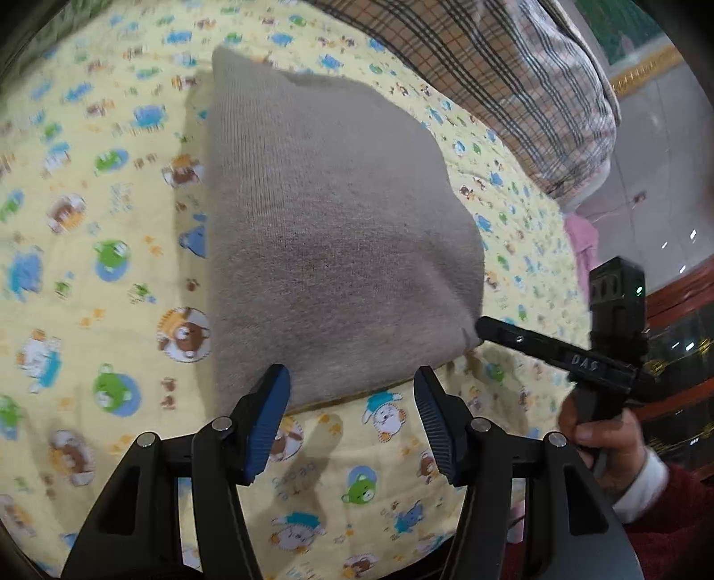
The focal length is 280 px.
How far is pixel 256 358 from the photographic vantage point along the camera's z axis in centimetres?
11.0

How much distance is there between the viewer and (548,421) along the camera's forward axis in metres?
0.283

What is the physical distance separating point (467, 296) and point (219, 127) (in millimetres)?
215

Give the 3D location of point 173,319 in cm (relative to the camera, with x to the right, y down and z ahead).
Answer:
(-9.5, 1.0, 12.6)

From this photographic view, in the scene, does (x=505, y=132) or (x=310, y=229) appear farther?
(x=505, y=132)

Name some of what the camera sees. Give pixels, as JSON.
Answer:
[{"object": "plaid blanket", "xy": [513, 67]}]

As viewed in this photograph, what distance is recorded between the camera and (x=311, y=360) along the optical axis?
126mm

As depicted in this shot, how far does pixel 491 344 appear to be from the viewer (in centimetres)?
27.1

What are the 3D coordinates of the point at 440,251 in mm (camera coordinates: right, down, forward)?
(62, -33, 181)

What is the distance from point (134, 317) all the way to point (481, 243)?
10.50 inches

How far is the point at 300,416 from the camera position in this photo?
14.7cm

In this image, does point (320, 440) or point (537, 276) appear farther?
point (537, 276)

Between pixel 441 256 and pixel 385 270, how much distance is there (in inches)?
2.37

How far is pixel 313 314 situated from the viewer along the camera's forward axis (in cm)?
12.2

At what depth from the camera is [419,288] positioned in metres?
0.168

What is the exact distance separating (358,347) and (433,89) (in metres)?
0.517

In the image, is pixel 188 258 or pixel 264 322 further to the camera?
pixel 188 258

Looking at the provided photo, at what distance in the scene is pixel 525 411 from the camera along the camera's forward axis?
264mm
